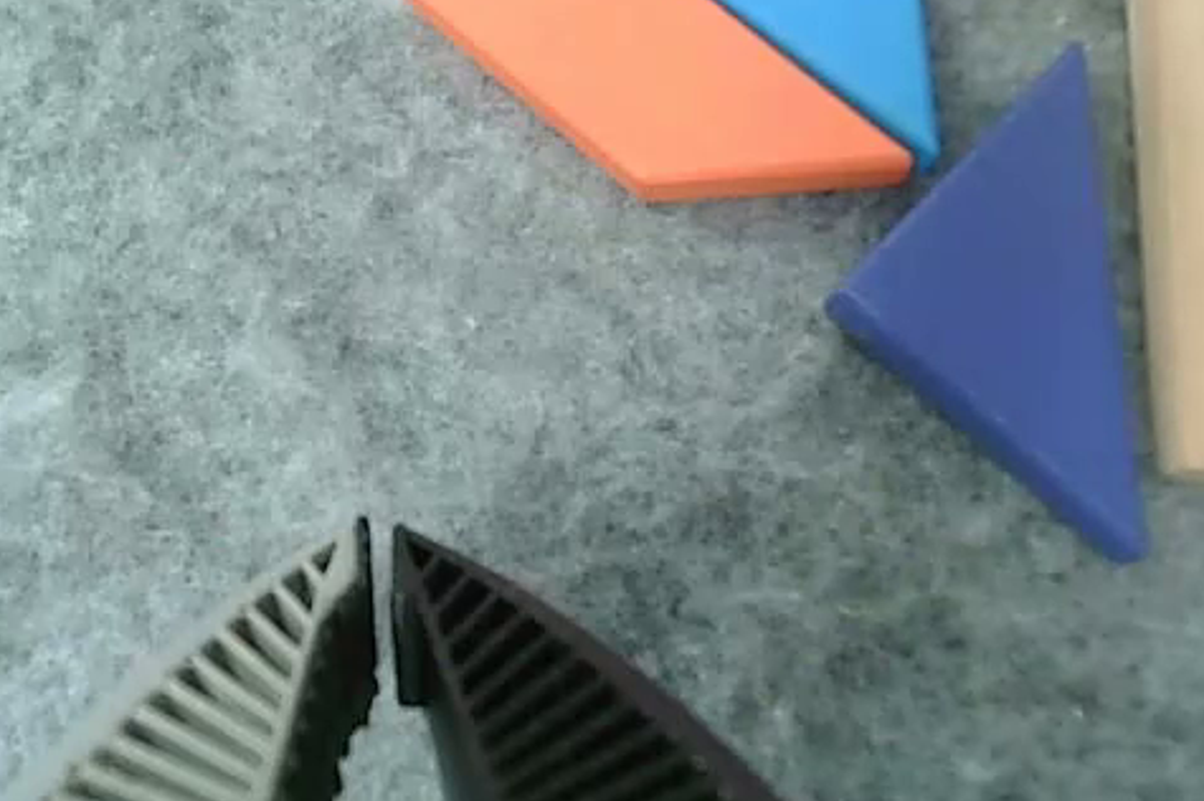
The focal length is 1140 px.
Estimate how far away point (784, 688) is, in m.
0.14
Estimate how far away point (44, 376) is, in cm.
15.7
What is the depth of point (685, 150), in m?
0.15
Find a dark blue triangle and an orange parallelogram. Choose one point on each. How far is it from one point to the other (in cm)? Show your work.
Dark blue triangle: at (987, 297), depth ≈ 14.1 cm
Orange parallelogram: at (604, 41), depth ≈ 15.3 cm
Difference in the image plane ≈ 5.8 cm
Depth difference = 15.3 - 14.1 = 1.2 cm
Distance = √(difference in the image plane² + depth difference²) = √(5.8² + 1.2²) = 5.9 cm
